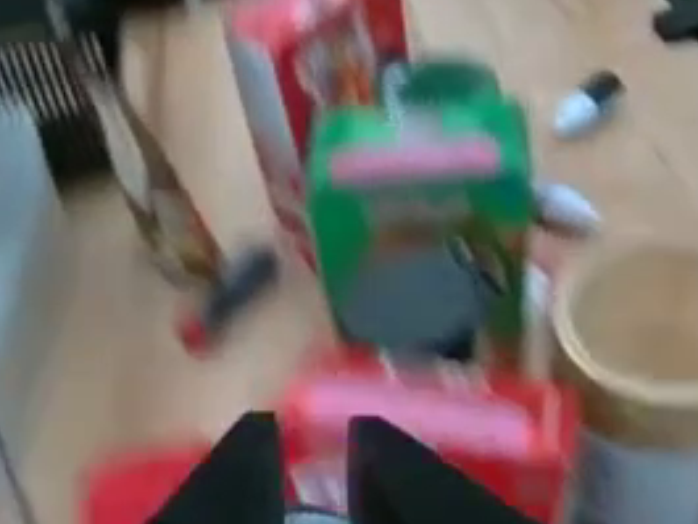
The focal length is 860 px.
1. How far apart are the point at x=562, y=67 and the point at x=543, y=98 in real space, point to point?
0.033 m
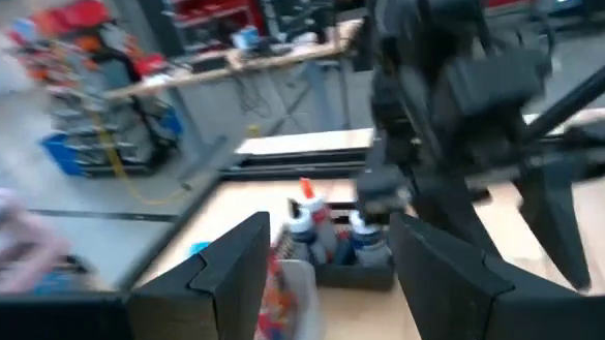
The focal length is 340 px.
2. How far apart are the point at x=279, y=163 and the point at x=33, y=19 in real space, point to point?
2.751 m
